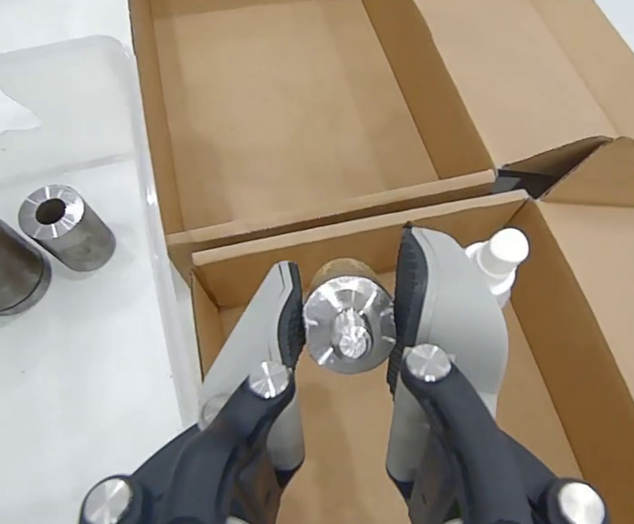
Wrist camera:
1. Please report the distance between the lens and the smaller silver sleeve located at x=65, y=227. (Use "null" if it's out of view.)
27.6 centimeters
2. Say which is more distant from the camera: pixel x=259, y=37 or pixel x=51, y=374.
Pixel x=259, y=37
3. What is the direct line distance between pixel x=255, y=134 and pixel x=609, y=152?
25.9 centimeters
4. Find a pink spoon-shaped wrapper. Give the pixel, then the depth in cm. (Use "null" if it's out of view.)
null
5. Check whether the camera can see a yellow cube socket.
Nope
